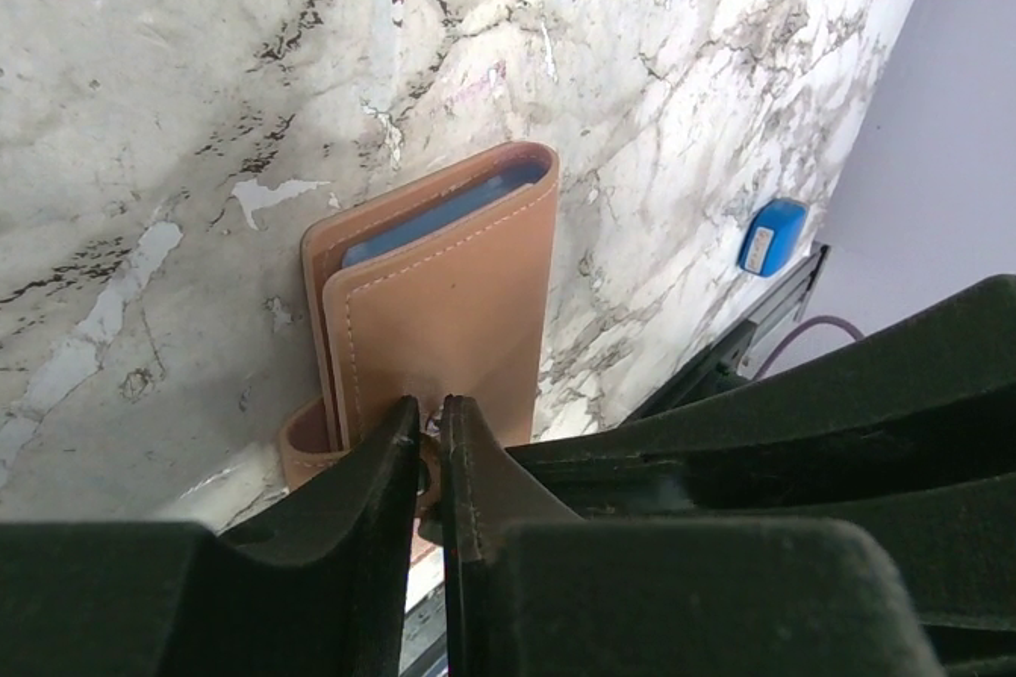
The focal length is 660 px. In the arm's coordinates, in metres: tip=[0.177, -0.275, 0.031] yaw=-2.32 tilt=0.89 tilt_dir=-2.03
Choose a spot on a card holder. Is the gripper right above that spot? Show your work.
Card holder: at (427, 315)
Spot straight below the gripper: (361, 366)
Gap right in the image ≈ 0.005 m
Gap up in the image ≈ 0.021 m
Image right, in the arm's axes = (cos(yaw), sin(yaw)) = (cos(-2.32), sin(-2.32)) = (-0.681, -0.732)
Image up, in the arm's axes = (-sin(yaw), cos(yaw)) = (0.732, -0.681)
Move = gap right * image right + gap up * image up = 0.005 * (-0.681, -0.732) + 0.021 * (0.732, -0.681) = (0.012, -0.018) m
New position = tip + move = (0.177, -0.275) + (0.012, -0.018) = (0.189, -0.293) m
Distance to move = sqrt(0.012^2 + (-0.018)^2) = 0.022 m
Lined up (within 0.02 m)? 0.022 >= 0.02, so no
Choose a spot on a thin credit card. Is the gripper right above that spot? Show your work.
Thin credit card: at (521, 174)
Spot straight below the gripper: (361, 366)
Gap right in the image ≈ 0.052 m
Gap up in the image ≈ 0.036 m
Image right, in the arm's axes = (cos(yaw), sin(yaw)) = (cos(-2.32), sin(-2.32)) = (-0.681, -0.732)
Image up, in the arm's axes = (-sin(yaw), cos(yaw)) = (0.732, -0.681)
Move = gap right * image right + gap up * image up = 0.052 * (-0.681, -0.732) + 0.036 * (0.732, -0.681) = (-0.009, -0.063) m
New position = tip + move = (0.177, -0.275) + (-0.009, -0.063) = (0.168, -0.338) m
Distance to move = sqrt((-0.009)^2 + (-0.063)^2) = 0.064 m
Lined up (within 0.02 m)? 0.064 >= 0.02, so no
